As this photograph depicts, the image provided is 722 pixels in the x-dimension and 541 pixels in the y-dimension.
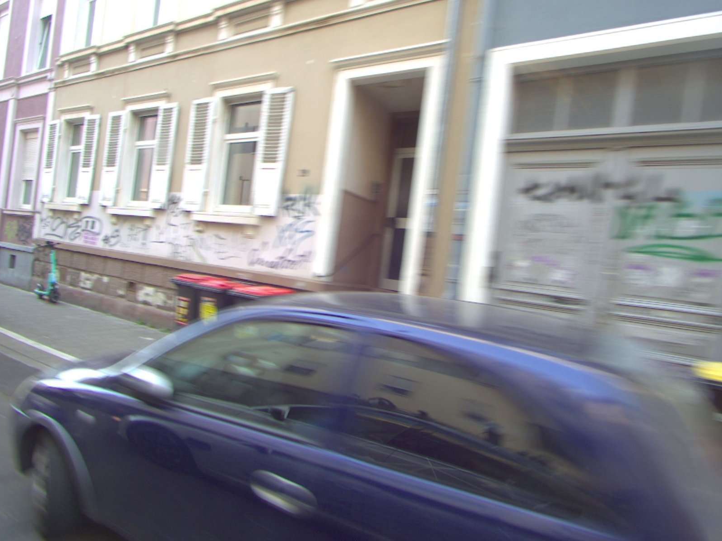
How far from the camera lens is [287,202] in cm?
642

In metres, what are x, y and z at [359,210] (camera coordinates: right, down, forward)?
(-0.02, -0.84, 6.56)

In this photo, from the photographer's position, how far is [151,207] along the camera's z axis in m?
8.03

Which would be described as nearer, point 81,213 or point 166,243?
point 166,243

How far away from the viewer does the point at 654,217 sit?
423cm

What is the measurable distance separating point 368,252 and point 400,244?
4.52 ft

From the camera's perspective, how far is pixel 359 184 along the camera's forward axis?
21.3 feet

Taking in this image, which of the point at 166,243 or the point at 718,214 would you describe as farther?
the point at 166,243

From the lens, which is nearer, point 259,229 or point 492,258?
point 492,258

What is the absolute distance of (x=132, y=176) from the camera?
29.1 feet

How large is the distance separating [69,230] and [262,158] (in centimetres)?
584

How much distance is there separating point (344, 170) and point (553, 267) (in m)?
2.98

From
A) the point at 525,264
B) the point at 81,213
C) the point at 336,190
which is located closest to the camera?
the point at 525,264

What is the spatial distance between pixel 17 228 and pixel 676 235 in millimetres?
13526

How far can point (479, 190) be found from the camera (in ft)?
16.2

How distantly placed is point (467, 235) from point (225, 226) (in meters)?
3.97

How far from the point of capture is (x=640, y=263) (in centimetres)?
427

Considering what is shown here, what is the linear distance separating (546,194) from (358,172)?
8.84 feet

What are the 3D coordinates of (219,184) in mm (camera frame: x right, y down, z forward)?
(-2374, -1397, 7489)

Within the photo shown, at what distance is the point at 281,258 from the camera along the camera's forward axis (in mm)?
6391

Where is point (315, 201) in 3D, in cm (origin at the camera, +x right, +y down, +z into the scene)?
(-63, -91, 616)

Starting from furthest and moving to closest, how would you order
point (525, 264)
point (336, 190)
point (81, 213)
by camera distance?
point (81, 213)
point (336, 190)
point (525, 264)

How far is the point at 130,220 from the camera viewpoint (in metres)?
8.48
